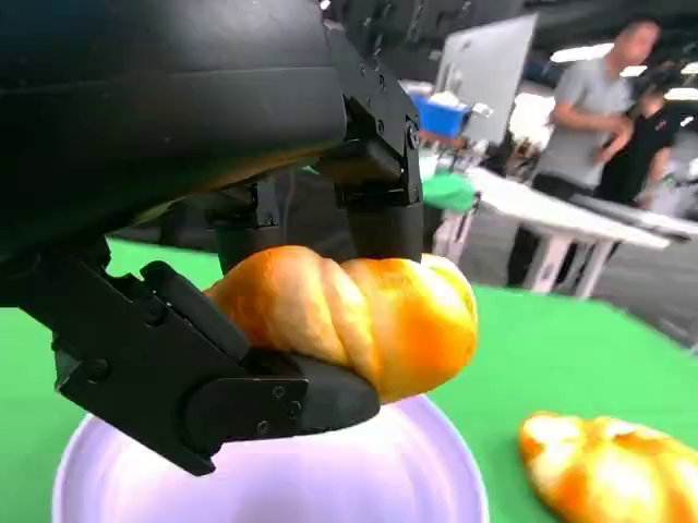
distance camera point (549, 304)
(Unit: mm) Roughly is fine. Leave out the unit.

581

Which would the camera see as farther away: point (585, 218) or point (459, 184)?

point (585, 218)

quick q: point (402, 401) farther from cam than point (563, 345)?

no

Say which is nearer to the lens: point (312, 185) or point (167, 119).

point (167, 119)

Tell me how far it is between point (459, 184) and point (312, 185). (Unit: mm) Roughly is fine. Leave out the unit.

355

